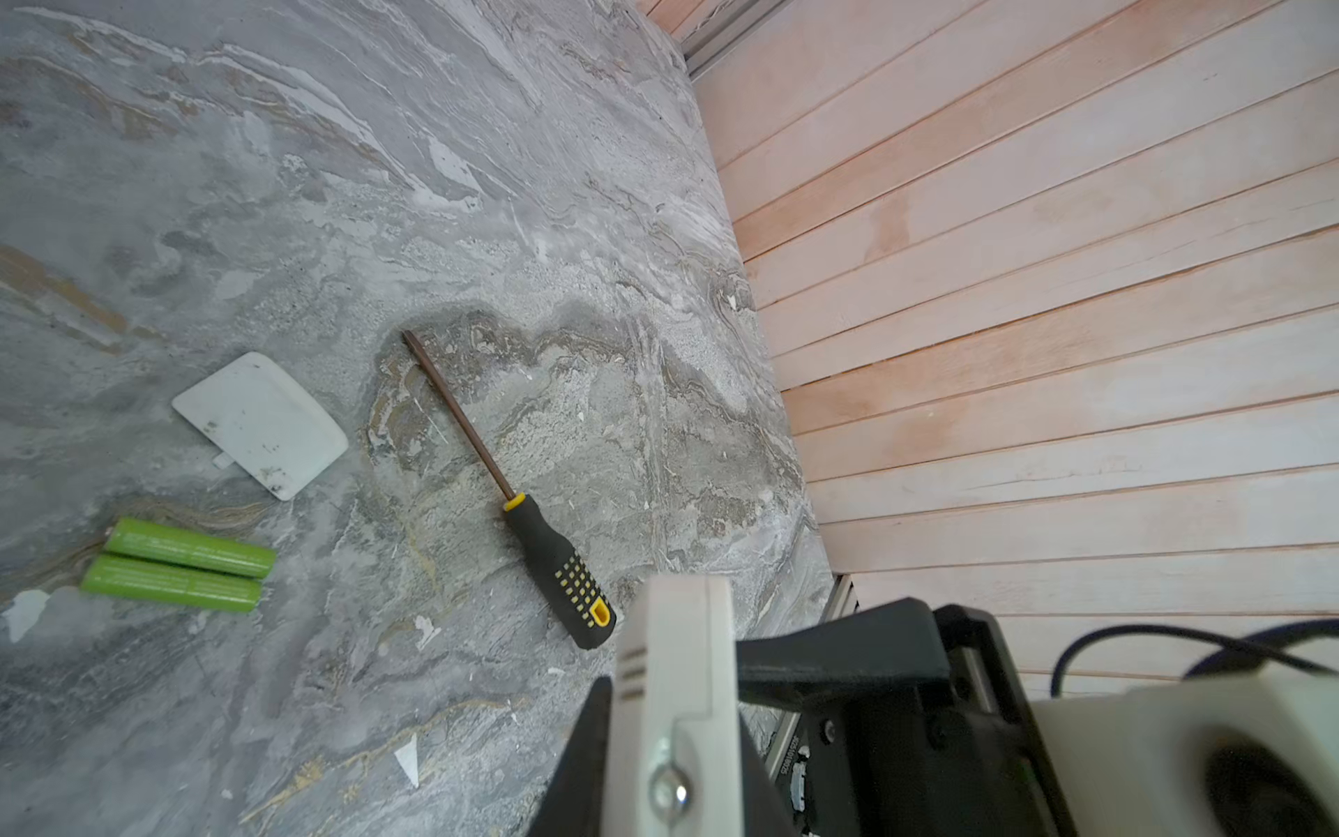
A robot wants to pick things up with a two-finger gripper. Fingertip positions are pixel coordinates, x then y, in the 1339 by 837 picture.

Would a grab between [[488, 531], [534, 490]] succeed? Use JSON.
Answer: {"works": true}

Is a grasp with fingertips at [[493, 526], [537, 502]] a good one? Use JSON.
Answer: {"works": true}

